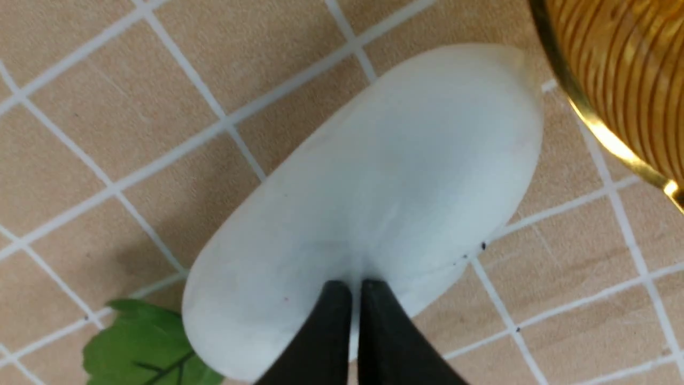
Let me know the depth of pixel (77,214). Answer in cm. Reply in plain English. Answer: Close to 17.4 centimetres.
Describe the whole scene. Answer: A long, rounded white object rests diagonally on a tan surface crossed by white lines. Part of a green leaf shows at the lower left, and part of a ribbed amber item with a shiny gold rim shows at the upper right. Two dark gripper tips reach in from the bottom.
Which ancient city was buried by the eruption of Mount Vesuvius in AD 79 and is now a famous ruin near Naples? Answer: Pompeii was buried by that eruption.
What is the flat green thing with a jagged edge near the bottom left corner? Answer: A green leaf
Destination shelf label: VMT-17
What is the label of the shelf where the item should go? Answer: VMT-17
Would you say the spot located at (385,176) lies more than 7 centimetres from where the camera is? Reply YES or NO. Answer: YES
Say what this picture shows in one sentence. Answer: A smooth, white, elongated object lies on a tan surface with white grid lines, with a dark gripper in front of it.
